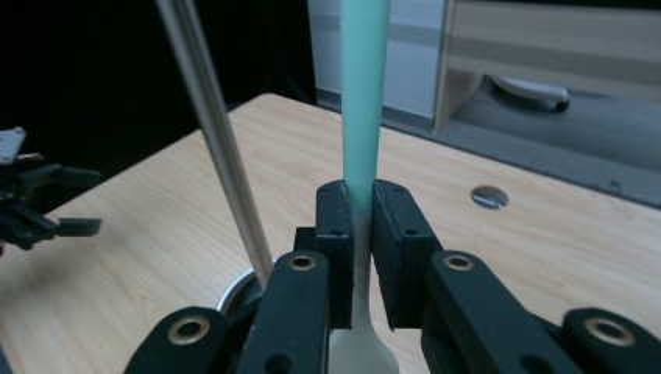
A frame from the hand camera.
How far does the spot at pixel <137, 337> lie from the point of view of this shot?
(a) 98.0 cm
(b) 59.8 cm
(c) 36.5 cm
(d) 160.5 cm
c
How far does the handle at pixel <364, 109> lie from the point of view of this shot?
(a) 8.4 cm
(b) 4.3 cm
a
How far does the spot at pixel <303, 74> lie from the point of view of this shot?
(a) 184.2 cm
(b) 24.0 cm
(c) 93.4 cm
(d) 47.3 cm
a
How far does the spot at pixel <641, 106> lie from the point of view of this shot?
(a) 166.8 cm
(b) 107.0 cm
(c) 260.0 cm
a
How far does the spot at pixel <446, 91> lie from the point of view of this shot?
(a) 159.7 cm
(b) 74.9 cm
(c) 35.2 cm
a
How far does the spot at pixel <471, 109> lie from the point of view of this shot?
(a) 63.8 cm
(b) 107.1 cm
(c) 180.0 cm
c
